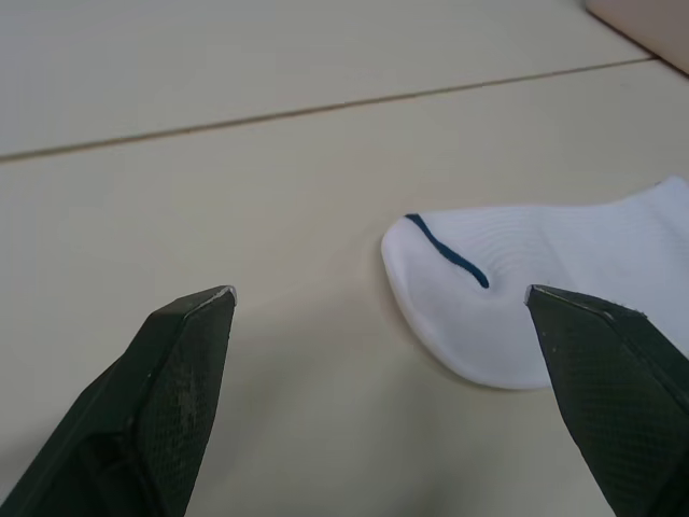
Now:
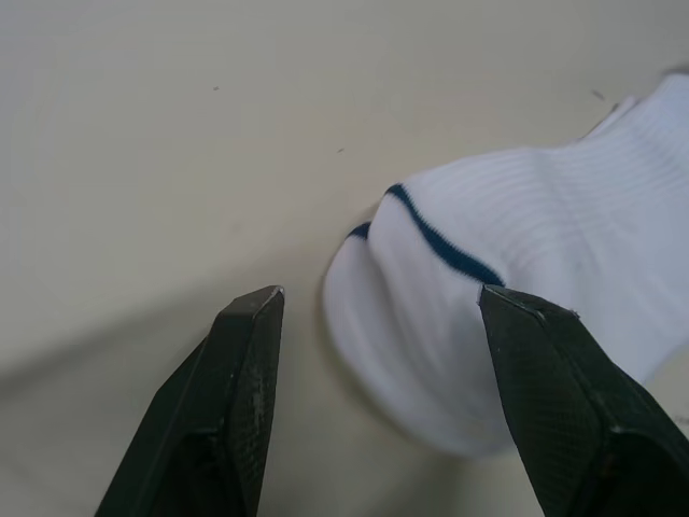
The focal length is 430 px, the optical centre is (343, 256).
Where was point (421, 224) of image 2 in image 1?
moved
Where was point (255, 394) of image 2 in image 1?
on the gripper
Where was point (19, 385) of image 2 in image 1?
out of view
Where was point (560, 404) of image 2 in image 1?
on the gripper
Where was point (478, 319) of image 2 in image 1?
moved
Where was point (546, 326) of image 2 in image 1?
on the gripper
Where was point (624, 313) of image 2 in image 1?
out of view
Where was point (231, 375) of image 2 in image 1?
on the gripper
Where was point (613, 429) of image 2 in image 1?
on the gripper
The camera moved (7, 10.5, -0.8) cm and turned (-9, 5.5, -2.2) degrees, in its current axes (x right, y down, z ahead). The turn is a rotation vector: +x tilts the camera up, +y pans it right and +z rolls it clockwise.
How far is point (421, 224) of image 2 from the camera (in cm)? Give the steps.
Same point in image 1: it moved, so can't triangulate
Estimated depth: about 10.9 cm
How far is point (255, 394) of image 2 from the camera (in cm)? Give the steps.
Same point in image 1: it moves with the camera, so can't triangulate
Estimated depth: about 7.2 cm
